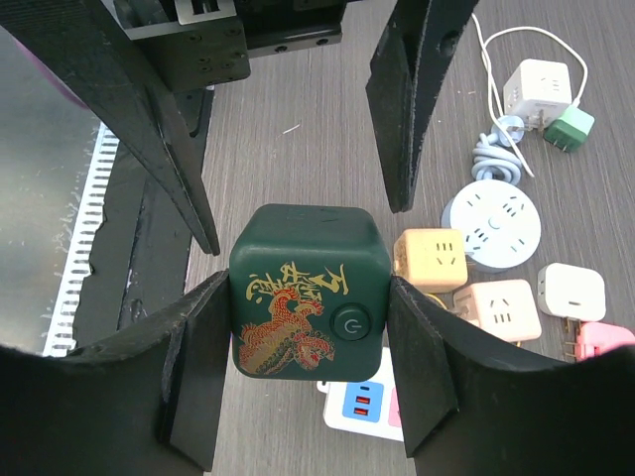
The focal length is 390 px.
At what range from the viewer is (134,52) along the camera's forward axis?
0.120 metres

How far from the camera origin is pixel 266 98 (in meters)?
0.487

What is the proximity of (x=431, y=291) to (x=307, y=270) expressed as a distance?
0.293m

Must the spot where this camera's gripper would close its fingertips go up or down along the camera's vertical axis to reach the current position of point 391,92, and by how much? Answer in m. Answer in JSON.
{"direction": "up", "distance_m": 0.079}

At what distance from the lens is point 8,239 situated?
0.413 metres

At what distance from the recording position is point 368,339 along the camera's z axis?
0.458 ft

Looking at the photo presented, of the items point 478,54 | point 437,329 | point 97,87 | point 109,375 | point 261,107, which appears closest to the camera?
point 109,375

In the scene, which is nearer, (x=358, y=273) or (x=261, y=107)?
(x=358, y=273)

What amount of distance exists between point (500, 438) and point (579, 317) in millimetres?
424

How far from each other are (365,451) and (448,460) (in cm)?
32.8

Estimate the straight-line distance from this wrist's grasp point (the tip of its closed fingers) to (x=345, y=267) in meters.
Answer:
0.023

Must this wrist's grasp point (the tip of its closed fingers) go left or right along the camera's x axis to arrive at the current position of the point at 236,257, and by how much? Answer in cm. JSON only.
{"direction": "left", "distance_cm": 2.5}

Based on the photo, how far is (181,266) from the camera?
0.413 metres

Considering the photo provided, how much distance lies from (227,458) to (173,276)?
186 mm

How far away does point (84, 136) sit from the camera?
0.456 metres

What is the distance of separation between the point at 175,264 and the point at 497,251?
0.340m

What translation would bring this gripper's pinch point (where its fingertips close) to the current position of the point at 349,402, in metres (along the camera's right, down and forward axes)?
(0.030, 0.130, 0.198)

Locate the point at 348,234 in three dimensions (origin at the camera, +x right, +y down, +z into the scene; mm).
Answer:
(11, -1, 142)

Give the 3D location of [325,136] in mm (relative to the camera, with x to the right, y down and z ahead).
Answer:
(8, -123, 473)

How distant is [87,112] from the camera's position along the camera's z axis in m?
0.466

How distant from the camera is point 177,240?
0.421m

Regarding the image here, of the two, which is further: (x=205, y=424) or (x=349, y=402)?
(x=349, y=402)

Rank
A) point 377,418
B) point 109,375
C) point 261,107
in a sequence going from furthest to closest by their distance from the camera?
point 261,107
point 377,418
point 109,375

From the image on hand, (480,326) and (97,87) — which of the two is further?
(480,326)

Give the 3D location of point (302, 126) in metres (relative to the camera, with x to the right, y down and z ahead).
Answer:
(-0.021, -0.136, 0.476)

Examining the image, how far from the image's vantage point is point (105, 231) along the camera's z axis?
1.373 feet

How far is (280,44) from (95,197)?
1.146ft
